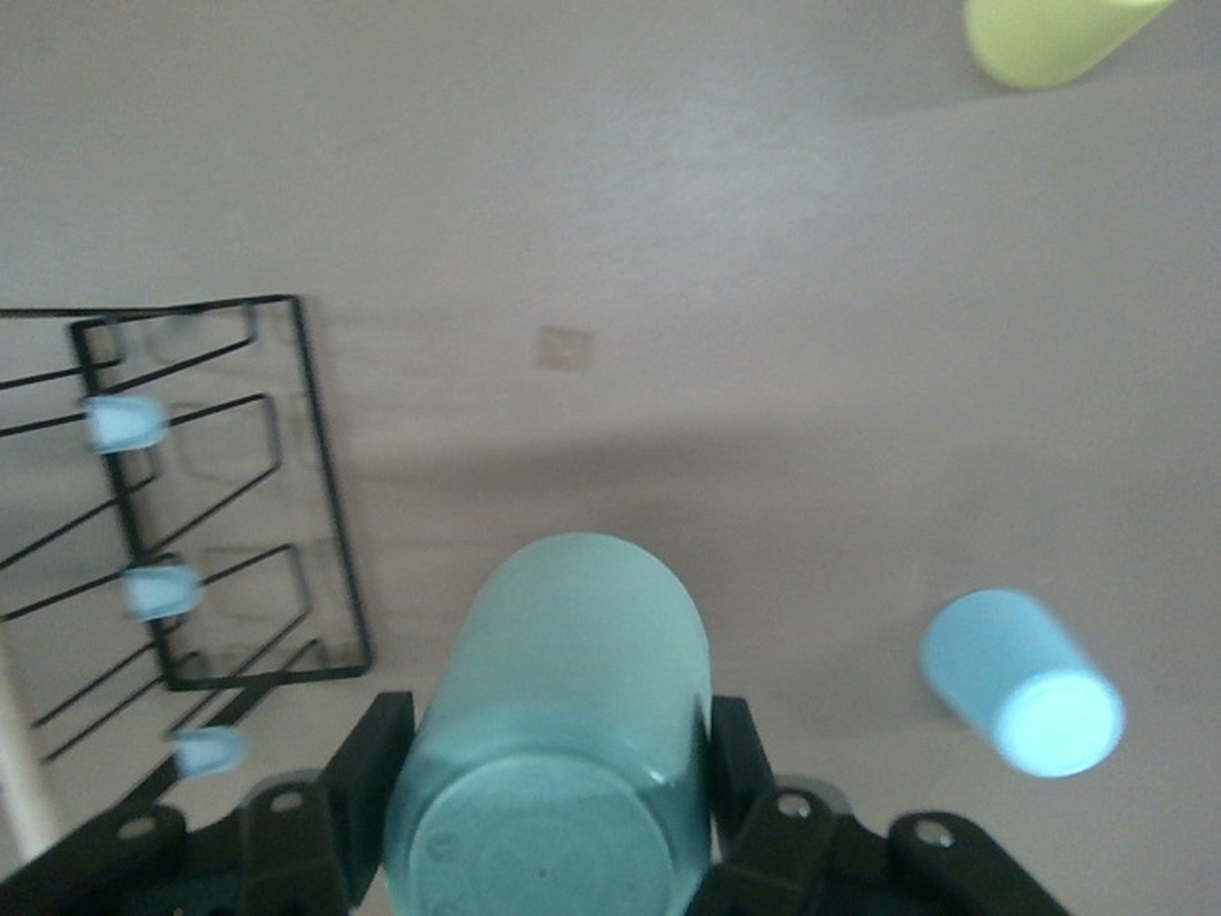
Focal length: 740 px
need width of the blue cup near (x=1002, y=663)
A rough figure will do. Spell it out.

Seven centimetres

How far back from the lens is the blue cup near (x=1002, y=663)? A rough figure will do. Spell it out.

Thirty-seven centimetres

